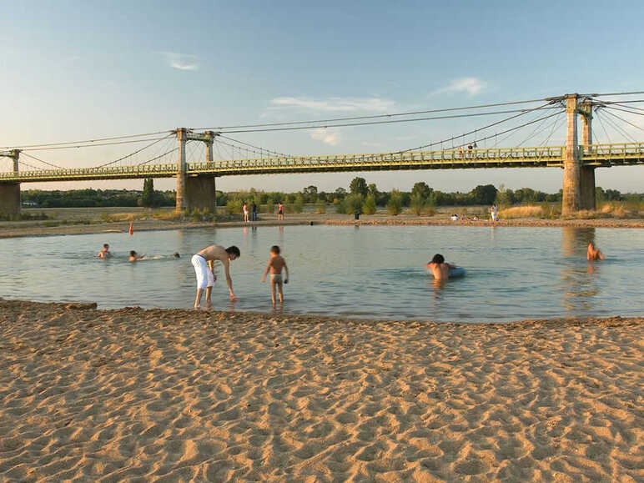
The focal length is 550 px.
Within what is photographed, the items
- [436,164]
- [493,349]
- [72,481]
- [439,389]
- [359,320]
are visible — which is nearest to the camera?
[72,481]

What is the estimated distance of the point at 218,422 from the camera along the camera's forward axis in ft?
16.2

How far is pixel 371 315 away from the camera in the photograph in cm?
1061

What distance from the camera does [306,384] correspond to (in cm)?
594

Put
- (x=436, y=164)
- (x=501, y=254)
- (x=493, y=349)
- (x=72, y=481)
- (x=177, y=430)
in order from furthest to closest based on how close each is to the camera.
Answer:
(x=436, y=164) > (x=501, y=254) > (x=493, y=349) > (x=177, y=430) > (x=72, y=481)

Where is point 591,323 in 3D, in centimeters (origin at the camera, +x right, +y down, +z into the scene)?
(449, 136, 912)

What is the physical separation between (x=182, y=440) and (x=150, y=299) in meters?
8.47

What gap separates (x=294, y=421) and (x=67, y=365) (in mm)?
3359

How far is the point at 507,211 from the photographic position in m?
53.8

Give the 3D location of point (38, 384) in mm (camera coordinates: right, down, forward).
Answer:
(-3108, 1566, 6004)

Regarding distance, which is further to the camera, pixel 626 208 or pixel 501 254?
pixel 626 208

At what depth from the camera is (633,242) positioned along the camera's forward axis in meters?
27.0

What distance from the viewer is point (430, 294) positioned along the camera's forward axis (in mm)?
13117

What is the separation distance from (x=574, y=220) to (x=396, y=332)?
1599 inches

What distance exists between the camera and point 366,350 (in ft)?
24.0

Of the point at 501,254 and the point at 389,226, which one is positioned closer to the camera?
the point at 501,254

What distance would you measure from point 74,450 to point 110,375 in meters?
1.98

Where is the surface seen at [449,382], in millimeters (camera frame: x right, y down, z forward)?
(1380, 1529, 5934)

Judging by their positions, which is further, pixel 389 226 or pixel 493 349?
pixel 389 226

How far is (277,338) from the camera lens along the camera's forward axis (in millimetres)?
8125

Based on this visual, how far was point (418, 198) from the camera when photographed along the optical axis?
63625 millimetres

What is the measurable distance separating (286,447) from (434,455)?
1.18 m

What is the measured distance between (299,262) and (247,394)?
14.6 metres
